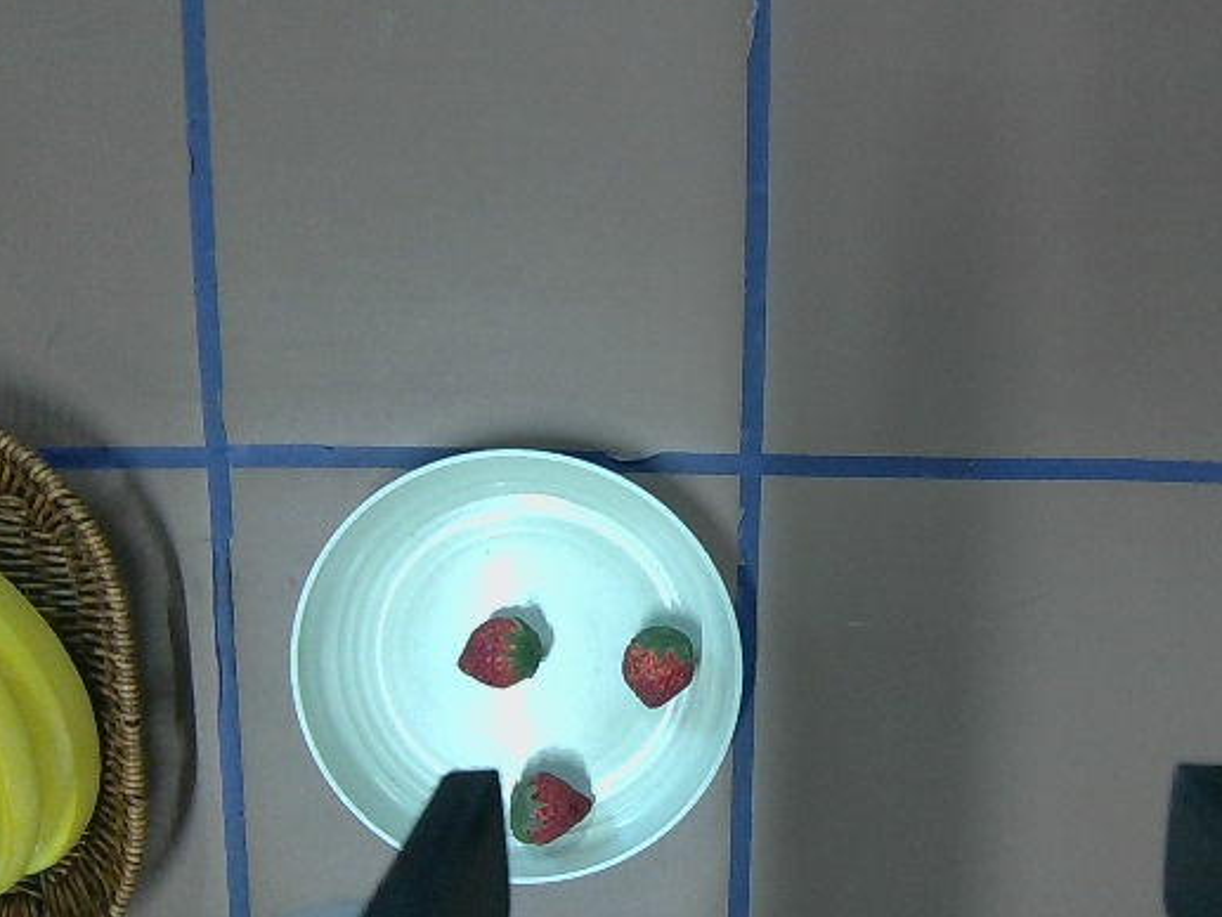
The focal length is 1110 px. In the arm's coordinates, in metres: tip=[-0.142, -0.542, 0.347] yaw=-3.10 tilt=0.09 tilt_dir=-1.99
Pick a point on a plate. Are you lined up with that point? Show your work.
Plate: pixel (384, 660)
Spot straight below the gripper: (768, 523)
Gap right in the picture ≈ -0.175 m
Gap up in the picture ≈ -0.059 m
Picture right, in the arm's axes = (cos(yaw), sin(yaw)) = (cos(-3.10), sin(-3.10)) = (-0.999, -0.042)
Picture up, in the arm's axes = (-sin(yaw), cos(yaw)) = (0.042, -0.999)
Move = gap right × picture right + gap up × picture up = -0.175 × (-0.999, -0.042) + (-0.059) × (0.042, -0.999) = (0.172, 0.066) m
Goal = tip + move = (-0.142, -0.542) + (0.172, 0.066) = (0.030, -0.476) m
Distance to move = √(0.172² + 0.066²) = 0.184 m
Lined up (within 0.02 m)? 0.184 ≥ 0.02, so no
